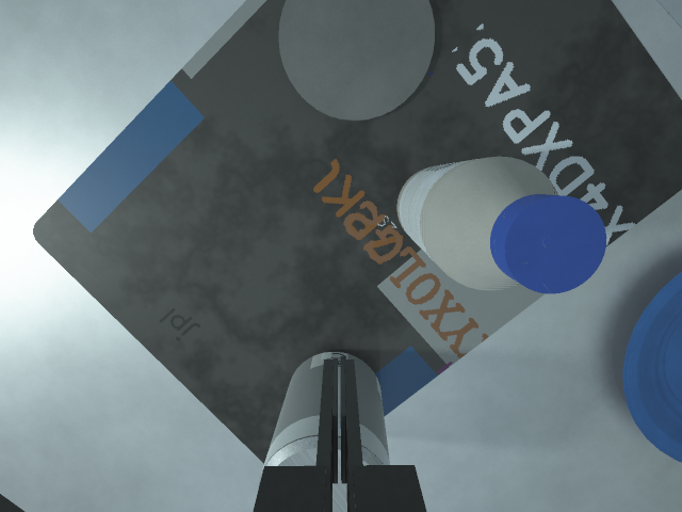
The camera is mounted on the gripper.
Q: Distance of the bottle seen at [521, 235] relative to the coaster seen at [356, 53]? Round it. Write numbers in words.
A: Twenty centimetres
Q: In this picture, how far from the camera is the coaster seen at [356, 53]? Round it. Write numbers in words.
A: Twenty-six centimetres
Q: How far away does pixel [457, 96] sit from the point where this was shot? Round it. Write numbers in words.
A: Twenty-seven centimetres
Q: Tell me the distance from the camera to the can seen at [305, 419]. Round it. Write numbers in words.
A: Twenty-two centimetres
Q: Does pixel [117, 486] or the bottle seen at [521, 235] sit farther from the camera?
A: Pixel [117, 486]
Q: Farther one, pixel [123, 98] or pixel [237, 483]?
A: Pixel [237, 483]
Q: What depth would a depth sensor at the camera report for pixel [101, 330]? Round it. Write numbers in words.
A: Thirty-one centimetres
